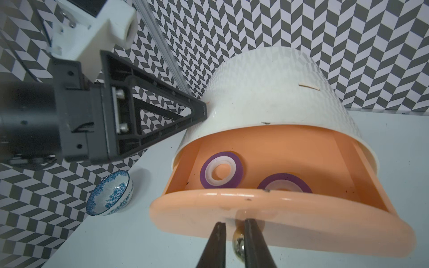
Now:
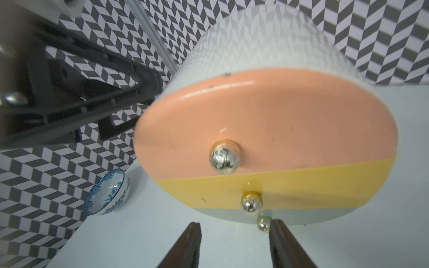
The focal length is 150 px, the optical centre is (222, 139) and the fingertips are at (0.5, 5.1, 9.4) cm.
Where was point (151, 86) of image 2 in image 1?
[200, 115]
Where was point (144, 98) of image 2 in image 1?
[195, 123]
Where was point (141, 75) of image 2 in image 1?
[195, 106]
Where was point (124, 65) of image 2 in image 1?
[183, 99]
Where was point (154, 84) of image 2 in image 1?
[202, 113]
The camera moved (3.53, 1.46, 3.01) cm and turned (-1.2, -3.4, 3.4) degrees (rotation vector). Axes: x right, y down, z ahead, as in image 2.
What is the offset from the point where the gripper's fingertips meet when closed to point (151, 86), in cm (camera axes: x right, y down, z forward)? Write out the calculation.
In image 1: (200, 115)
Lens distortion: small
Without the rotation = (200, 115) rotated by (1.2, 3.4, -3.4) degrees = (207, 113)
Shift in x = 207 - 151 = 56 px
Pixels from centre = 207 - 222 = -15 px
Depth = (focal length · move right - pixels from centre · move ahead) / shift = (150 · 3.53 - (-15) · 3.01) / 56 = (529.5 - (-45.15)) / 56 = 574.65 / 56 = 10.3 cm
Right of the camera ≈ -4.9 cm
Down from the camera ≈ -3.4 cm
From the fingertips = (right, down, depth) - fingertips = (-4.9, -3.4, 10.3) - (0.5, 5.1, 9.4) = (-5.4, -8.5, 0.9) cm
Is that point where the fingertips would close? no
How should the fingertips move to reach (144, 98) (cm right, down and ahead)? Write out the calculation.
In image 1: (195, 123)
Lens distortion: small
Without the rotation = (195, 123) rotated by (1.2, 3.4, -3.4) degrees = (203, 121)
Shift in x = 203 - 144 = 59 px
Pixels from centre = 203 - 222 = -19 px
Depth = (focal length · move right - pixels from centre · move ahead) / shift = (150 · 3.53 - (-19) · 3.01) / 59 = (529.5 - (-57.19)) / 59 = 586.69 / 59 = 9.9 cm
Right of the camera ≈ -5.2 cm
Down from the camera ≈ -2.5 cm
From the fingertips = (right, down, depth) - fingertips = (-5.2, -2.5, 9.9) - (0.5, 5.1, 9.4) = (-5.7, -7.6, 0.5) cm
Is that point where the fingertips would close? no
